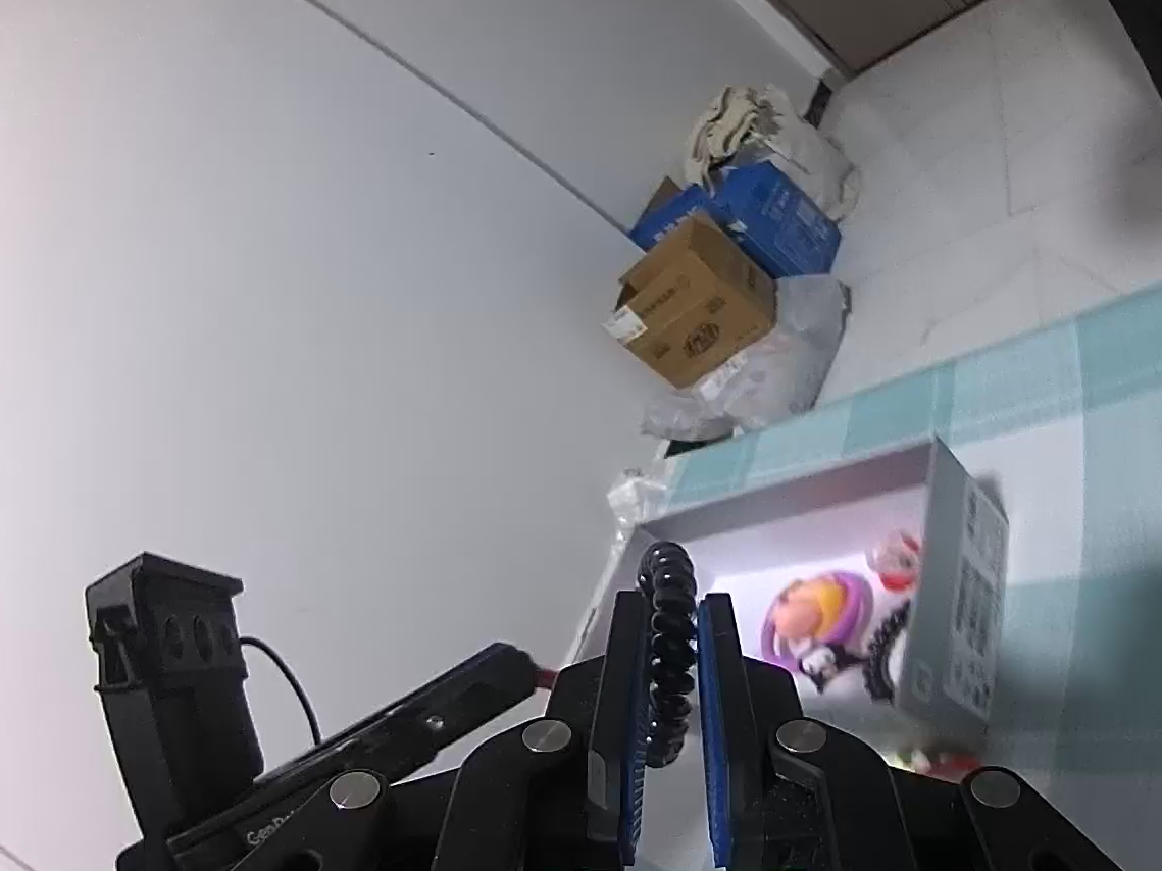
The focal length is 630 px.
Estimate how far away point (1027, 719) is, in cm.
17.3
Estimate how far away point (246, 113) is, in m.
0.883
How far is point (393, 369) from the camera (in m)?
1.019
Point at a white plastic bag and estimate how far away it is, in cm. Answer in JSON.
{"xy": [773, 378], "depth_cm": 110.2}
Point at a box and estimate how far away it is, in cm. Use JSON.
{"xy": [695, 300], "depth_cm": 113.8}
